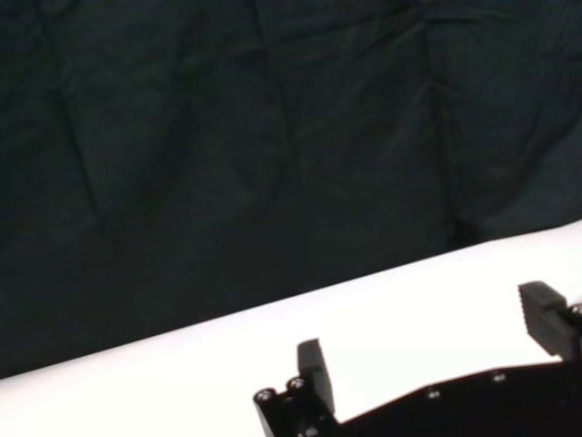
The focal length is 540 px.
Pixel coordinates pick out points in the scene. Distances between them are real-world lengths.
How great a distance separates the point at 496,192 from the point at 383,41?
0.693 ft

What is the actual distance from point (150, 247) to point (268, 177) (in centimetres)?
14.1

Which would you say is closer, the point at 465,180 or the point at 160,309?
the point at 160,309

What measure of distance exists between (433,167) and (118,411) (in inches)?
15.84

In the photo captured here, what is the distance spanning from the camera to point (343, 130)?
1.856ft

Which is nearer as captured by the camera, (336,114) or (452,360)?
(452,360)

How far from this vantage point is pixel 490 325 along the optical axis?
0.427 metres

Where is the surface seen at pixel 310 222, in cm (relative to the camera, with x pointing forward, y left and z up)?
(58.7, -1.4, 0.7)

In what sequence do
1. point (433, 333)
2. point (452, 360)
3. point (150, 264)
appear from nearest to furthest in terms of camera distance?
point (452, 360) → point (433, 333) → point (150, 264)

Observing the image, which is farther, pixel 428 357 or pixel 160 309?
pixel 160 309

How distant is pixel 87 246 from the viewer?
550mm

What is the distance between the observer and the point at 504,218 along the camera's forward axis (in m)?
0.623

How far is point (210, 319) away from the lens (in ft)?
1.965

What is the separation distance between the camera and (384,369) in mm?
402

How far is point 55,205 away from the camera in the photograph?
535 millimetres

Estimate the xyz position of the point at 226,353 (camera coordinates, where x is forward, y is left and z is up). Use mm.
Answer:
(506, 65, -115)

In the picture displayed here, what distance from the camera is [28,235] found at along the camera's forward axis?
1.766 feet

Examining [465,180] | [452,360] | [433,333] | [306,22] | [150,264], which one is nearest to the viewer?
[452,360]

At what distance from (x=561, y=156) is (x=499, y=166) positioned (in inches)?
2.60

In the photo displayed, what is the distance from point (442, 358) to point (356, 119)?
27.1cm

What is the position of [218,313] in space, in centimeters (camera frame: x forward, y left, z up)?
(59.8, 8.6, -9.3)

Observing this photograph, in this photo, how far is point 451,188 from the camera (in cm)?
62.9

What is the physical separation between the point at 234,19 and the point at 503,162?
1.065 feet
